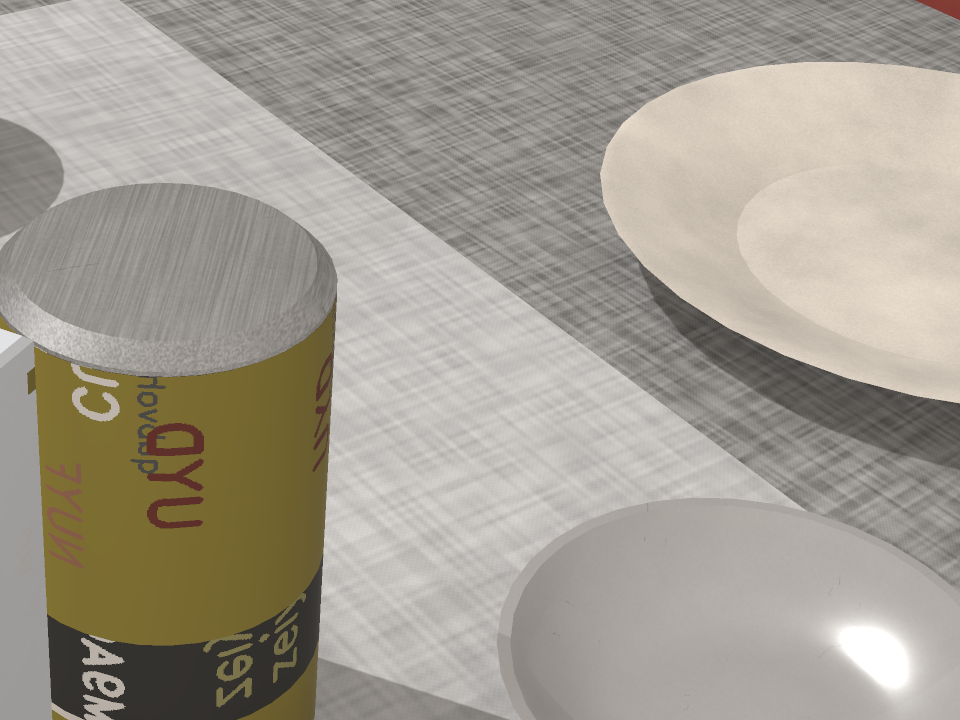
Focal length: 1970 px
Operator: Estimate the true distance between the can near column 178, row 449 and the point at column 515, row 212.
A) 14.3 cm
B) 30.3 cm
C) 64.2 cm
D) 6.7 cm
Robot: B
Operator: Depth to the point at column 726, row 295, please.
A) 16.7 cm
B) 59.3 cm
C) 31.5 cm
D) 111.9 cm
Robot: B
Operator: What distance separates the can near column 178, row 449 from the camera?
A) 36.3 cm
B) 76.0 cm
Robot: A
